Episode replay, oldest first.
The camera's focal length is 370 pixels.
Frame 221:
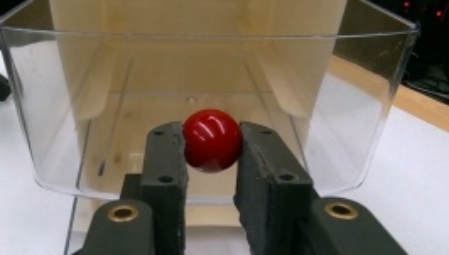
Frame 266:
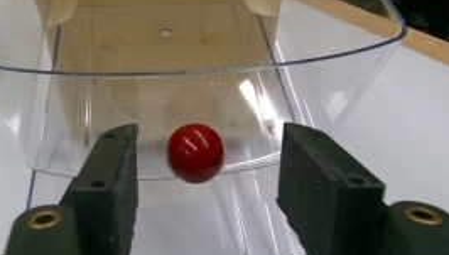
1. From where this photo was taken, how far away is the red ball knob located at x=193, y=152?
Looks like 4.3 in.
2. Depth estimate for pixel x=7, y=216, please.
It's roughly 8.1 in from the lens.
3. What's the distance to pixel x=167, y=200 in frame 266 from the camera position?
Depth: 9.0 in.
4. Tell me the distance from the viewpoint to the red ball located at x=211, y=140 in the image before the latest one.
I'd say 3.9 in.
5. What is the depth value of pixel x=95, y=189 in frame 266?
It's about 2.6 in away.
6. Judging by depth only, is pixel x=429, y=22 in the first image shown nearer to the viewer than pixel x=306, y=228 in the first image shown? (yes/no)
No.
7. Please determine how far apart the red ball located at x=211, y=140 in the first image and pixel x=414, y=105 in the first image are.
Best guess: 17.6 in.
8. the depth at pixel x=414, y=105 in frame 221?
Maybe 18.8 in.
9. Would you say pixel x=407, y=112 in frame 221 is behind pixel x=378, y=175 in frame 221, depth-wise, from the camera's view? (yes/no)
Yes.
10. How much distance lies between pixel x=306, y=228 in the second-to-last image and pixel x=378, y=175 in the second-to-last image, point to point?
roughly 11.2 in
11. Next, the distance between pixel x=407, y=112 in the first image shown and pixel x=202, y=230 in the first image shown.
It's about 11.2 in.
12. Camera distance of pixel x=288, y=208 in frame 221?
It's about 3.0 in away.
